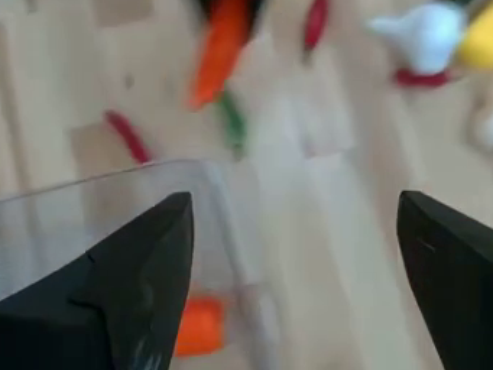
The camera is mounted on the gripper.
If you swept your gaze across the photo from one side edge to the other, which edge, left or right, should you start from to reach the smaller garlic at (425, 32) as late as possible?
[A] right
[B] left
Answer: B
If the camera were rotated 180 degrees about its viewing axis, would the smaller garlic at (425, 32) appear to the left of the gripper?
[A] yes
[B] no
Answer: A
